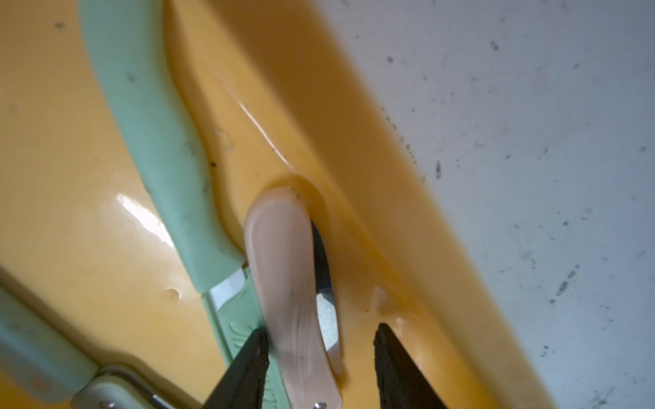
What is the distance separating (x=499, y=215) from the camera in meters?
0.099

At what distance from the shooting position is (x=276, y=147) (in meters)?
0.080

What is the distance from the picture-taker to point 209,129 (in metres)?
0.076

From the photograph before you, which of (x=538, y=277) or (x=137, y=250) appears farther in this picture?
(x=538, y=277)

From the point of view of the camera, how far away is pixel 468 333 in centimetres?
11.7

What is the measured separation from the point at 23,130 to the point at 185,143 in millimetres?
48

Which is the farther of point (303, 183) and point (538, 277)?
point (538, 277)

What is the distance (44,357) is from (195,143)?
0.092 metres

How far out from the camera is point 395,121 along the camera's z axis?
0.273 ft

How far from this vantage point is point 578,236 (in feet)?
0.349

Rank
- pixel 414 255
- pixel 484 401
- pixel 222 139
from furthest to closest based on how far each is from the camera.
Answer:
1. pixel 484 401
2. pixel 414 255
3. pixel 222 139

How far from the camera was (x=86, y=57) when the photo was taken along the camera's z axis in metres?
0.066

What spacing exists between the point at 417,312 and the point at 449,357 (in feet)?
0.102

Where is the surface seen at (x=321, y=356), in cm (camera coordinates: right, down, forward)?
(-0.2, 5.3, 9.7)

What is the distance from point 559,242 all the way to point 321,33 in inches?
4.66

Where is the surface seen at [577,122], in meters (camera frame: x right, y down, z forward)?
(0.087, -0.027, 0.090)

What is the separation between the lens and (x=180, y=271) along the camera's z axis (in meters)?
0.089

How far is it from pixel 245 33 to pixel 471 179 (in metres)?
0.087

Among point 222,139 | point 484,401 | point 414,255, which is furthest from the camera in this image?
point 484,401

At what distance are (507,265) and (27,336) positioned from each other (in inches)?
7.10

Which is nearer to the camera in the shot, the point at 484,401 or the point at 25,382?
the point at 25,382

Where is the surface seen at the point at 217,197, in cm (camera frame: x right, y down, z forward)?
(-3.7, -0.2, 8.2)

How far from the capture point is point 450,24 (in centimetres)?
7.6
